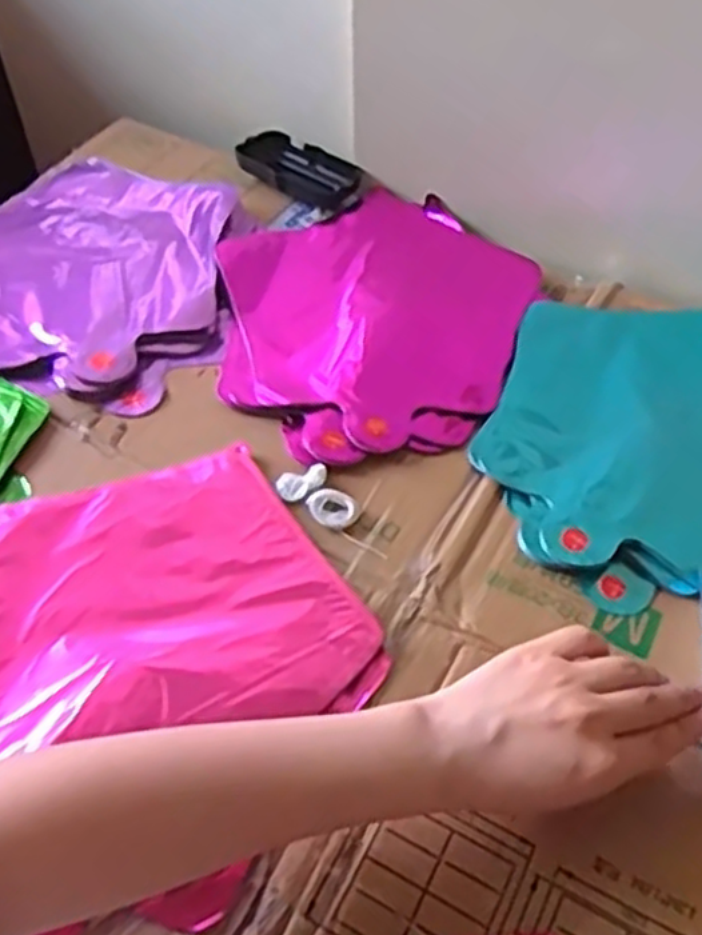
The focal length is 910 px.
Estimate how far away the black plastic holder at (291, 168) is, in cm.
76.8
